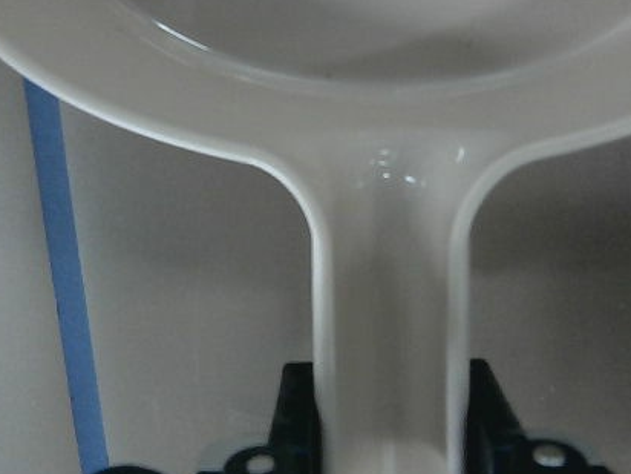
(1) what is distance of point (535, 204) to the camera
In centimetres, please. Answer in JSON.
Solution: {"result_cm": 20.5}
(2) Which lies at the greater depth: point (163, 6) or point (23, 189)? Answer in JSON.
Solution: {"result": "point (23, 189)"}
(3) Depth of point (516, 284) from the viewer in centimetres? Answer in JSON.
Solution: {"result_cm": 21.1}
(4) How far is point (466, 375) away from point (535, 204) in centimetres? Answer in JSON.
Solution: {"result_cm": 8.3}
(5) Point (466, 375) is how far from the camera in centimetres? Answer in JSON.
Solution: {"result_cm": 13.8}
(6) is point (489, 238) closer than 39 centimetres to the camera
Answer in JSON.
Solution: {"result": true}
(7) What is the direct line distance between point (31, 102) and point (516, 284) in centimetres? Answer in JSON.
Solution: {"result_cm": 15.2}
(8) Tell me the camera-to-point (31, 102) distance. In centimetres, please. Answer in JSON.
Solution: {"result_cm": 21.1}
